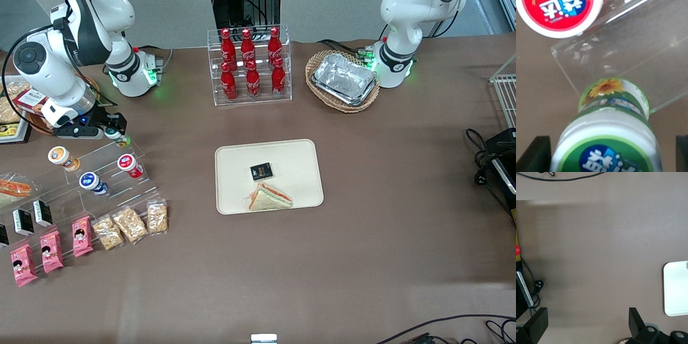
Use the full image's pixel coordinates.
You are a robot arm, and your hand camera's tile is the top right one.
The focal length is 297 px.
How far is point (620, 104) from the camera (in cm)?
16.4
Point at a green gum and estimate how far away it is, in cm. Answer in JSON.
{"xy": [606, 170], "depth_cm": 13.8}
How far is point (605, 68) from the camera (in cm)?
21.6
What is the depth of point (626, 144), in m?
0.135
